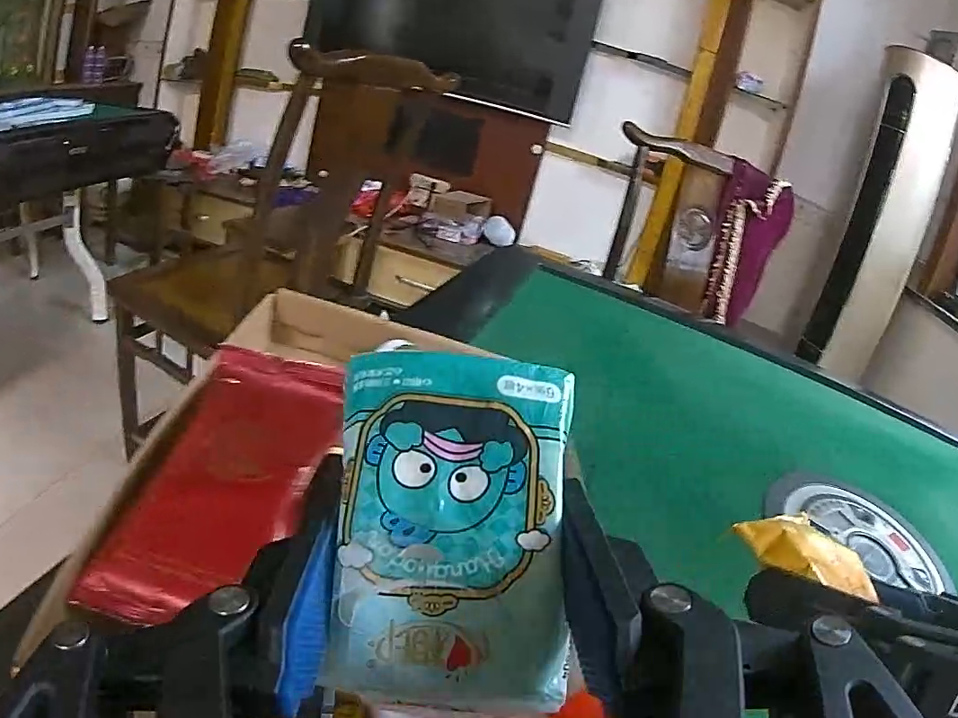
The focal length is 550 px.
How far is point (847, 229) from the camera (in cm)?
162.9
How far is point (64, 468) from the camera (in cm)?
112.3
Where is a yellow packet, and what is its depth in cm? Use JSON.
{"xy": [783, 540], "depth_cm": 15.2}
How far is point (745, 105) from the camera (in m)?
1.840
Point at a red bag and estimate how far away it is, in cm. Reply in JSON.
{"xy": [228, 488], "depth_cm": 20.0}
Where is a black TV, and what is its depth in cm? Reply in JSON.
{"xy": [498, 17], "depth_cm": 191.7}
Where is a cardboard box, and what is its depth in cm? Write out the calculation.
Position in the image: (458, 204)
Edge pixels: (429, 205), (492, 205)
Size in pixels = 492 − 429 = 63 px
True size ≈ 27.0 cm
Depth = focal length × true size ÷ size in pixels = 550 × 27.0 ÷ 63 = 235.7 cm
